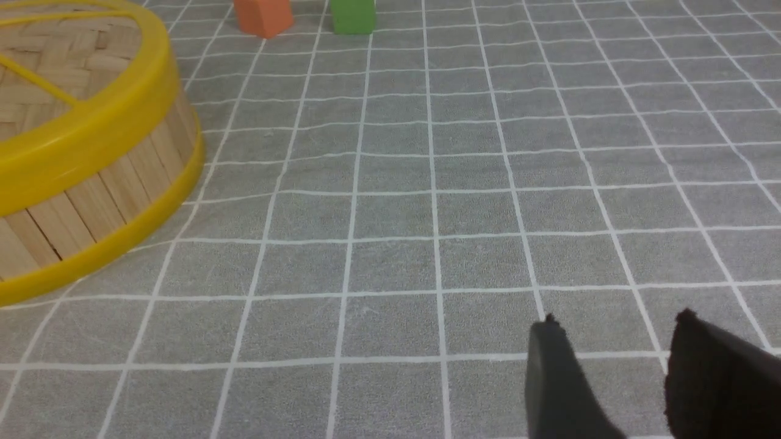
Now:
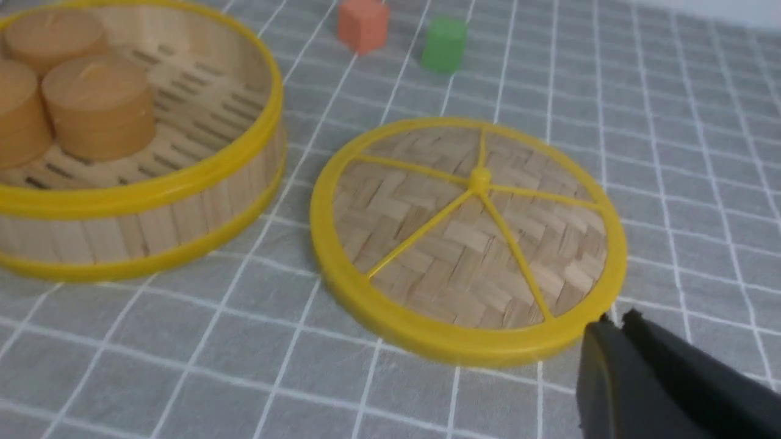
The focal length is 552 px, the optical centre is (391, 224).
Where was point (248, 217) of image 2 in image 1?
[171, 203]
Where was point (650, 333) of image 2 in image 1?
on the gripper
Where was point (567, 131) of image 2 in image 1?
[497, 57]
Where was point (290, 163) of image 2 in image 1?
[211, 146]
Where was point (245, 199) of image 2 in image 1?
[161, 180]
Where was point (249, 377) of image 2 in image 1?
[199, 359]
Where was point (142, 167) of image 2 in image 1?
hidden
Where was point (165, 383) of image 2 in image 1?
[100, 388]
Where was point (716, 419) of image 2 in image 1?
on the gripper
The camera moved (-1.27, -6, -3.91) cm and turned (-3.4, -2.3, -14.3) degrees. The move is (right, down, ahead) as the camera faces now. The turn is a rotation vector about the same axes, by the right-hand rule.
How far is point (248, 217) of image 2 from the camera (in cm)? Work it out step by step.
In image 1: (171, 203)
Lens distortion: small
With the camera's turn undone = (171, 203) rotated by (3.4, 2.3, 14.3) degrees = (211, 120)
Disparity in y = 120 - 217 = -97 px
Pixels from centre = 120 - 224 = -104 px
Depth = (focal length · move down - pixels from centre · move ahead) / disparity = (552 · (-6) - (-104) · (-3.91)) / (-97) = (-3312 - 406.64) / (-97) = -3718.64 / (-97) = 38.3 cm
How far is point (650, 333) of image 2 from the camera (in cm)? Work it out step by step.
In image 1: it moves with the camera, so can't triangulate
Estimated depth ≈ 10.7 cm
